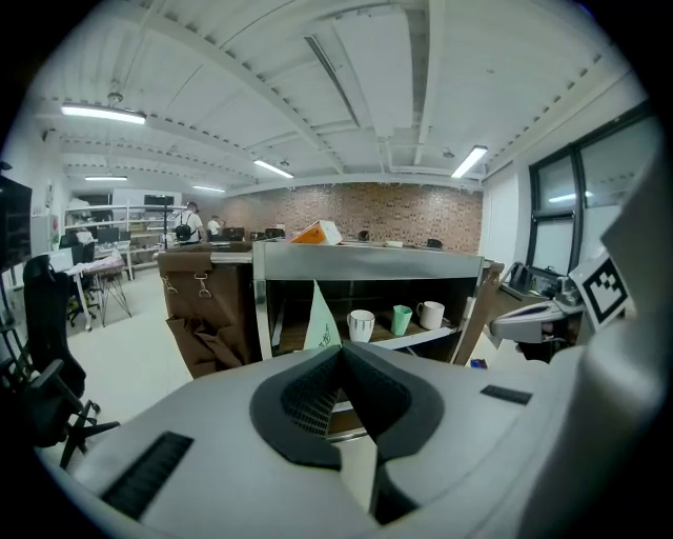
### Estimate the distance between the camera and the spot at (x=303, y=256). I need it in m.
About 0.32 m.

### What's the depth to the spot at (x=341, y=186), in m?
About 3.75 m.

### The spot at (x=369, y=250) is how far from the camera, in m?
About 0.35 m.

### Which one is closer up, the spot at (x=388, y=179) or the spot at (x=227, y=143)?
The spot at (x=227, y=143).

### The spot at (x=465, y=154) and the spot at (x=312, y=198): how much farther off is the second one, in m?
About 1.84 m.

